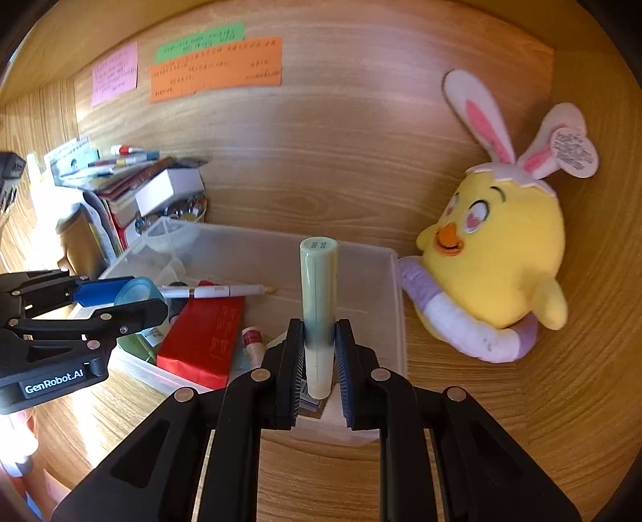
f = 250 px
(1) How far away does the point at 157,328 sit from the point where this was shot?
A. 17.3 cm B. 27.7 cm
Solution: A.
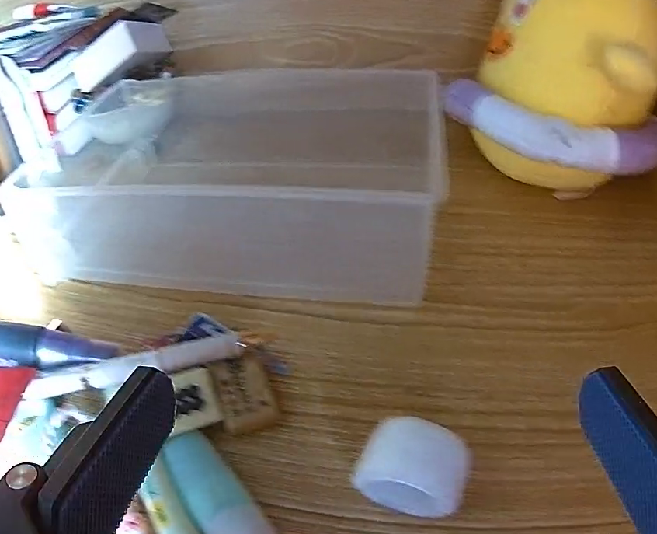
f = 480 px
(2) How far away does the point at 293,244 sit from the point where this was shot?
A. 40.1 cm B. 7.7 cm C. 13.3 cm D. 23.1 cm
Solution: D.
